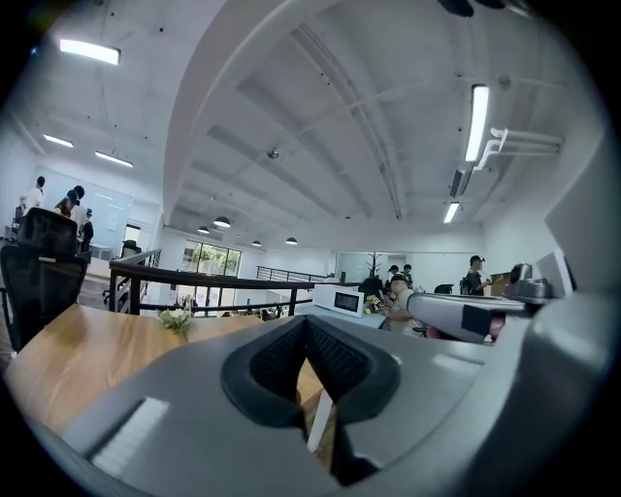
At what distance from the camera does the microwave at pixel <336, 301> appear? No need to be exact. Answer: 154 cm
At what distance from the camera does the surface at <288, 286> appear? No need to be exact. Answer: 156 cm
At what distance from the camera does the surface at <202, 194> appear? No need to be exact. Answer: 459 cm
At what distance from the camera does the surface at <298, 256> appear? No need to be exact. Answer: 721 cm
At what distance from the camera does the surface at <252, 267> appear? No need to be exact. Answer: 737 cm
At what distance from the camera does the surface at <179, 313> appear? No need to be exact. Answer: 60 cm
